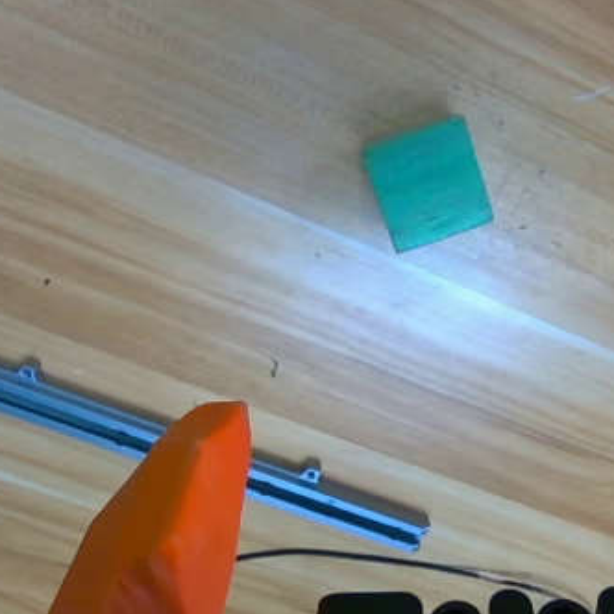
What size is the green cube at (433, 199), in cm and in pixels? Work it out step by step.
True span ≈ 4.1 cm
Endpoints: (411, 132), (446, 238)
Apparent span = sqrt((446 - 411)^2 + (238 - 132)^2) = 112 px
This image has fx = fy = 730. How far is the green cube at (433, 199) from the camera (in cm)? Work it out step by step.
Depth = focal length * true span / apparent span = 730 * 4.1 / 112 = 26.7 cm
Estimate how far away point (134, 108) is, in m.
0.291
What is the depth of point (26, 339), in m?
0.323
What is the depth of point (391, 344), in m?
0.337
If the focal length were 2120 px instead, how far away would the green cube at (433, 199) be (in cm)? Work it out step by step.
Depth = focal length * true span / apparent span = 2120 * 4.1 / 112 = 77.6 cm
